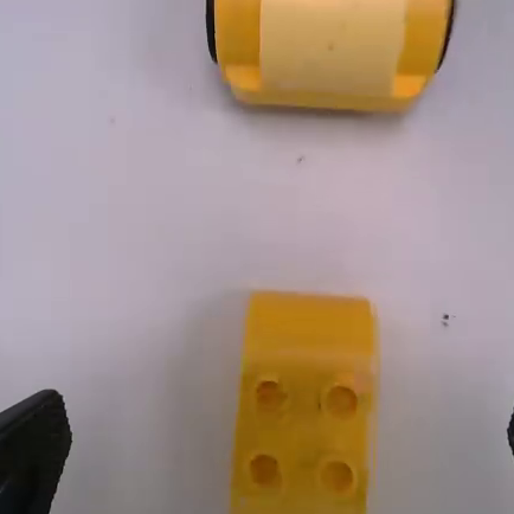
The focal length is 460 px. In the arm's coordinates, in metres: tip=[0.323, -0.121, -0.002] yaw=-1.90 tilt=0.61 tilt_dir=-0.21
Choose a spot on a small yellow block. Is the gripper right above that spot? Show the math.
Small yellow block: pixel (308, 431)
Going straight down, the gripper lands at: (294, 404)
Error right in the picture ~ 0.003 m
Error up in the picture ~ -0.006 m
Picture right, in the arm's axes = (cos(yaw), sin(yaw)) = (cos(-1.90), sin(-1.90)) = (-0.323, -0.946)
Picture up, in the arm's axes = (-sin(yaw), cos(yaw)) = (0.946, -0.323)
Move = error right * picture right + error up * picture up = 0.003 * (-0.323, -0.946) + (-0.006) * (0.946, -0.323) = (-0.007, -0.001) m
Goal = tip + move = (0.323, -0.121) + (-0.007, -0.001) = (0.316, -0.122) m
Distance to move = sqrt((-0.007)**2 + (-0.001)**2) = 0.007 m
Lined up (within 0.02 m)? 0.007 < 0.02, so yes
